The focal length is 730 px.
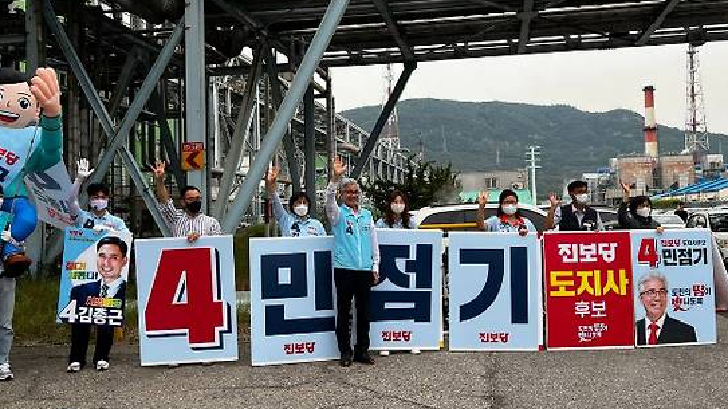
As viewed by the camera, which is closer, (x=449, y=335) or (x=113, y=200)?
(x=449, y=335)

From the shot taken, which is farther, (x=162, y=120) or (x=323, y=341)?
(x=162, y=120)

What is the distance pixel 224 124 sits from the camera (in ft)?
136

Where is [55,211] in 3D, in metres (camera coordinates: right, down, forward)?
(-3.14, 0.07, 7.43)

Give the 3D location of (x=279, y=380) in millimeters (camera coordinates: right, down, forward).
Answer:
(-718, 1493, 6212)

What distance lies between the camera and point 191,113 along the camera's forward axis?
11.2 metres

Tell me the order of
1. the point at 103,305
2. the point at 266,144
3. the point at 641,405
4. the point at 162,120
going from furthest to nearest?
1. the point at 162,120
2. the point at 266,144
3. the point at 103,305
4. the point at 641,405

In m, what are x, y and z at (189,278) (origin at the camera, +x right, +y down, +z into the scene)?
(-1.66, 0.70, 6.94)

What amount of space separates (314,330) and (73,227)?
2.50 m

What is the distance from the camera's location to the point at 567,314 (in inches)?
284

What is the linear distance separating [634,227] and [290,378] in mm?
4325

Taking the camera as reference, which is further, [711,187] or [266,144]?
[711,187]

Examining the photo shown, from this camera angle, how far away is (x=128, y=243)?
23.0 feet

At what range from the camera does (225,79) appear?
39652 millimetres

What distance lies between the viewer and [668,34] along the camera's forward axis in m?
16.8

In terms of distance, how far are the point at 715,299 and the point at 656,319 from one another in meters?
0.75

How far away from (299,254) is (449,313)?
5.22 ft

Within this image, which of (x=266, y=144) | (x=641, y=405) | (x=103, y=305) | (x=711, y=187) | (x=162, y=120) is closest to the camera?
(x=641, y=405)

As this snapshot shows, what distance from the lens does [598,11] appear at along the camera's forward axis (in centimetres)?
1538

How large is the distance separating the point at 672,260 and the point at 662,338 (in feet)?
2.59

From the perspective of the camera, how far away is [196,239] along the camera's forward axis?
693 centimetres

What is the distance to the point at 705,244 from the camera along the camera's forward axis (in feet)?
24.3

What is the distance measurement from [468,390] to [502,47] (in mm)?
13306
